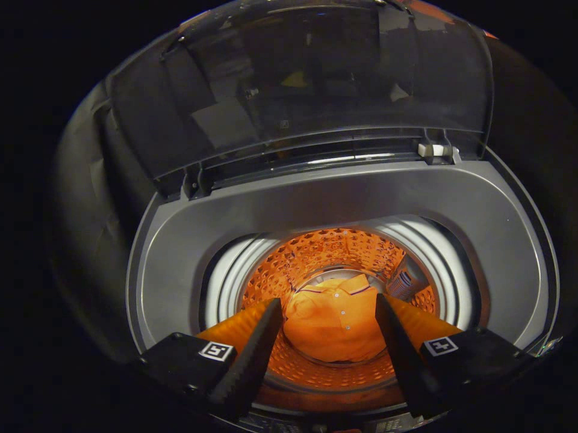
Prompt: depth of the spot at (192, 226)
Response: 18.5 centimetres.

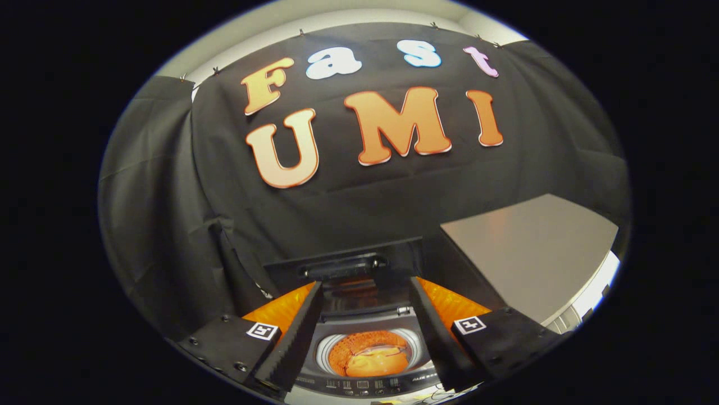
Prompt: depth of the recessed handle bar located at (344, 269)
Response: 36.8 centimetres.

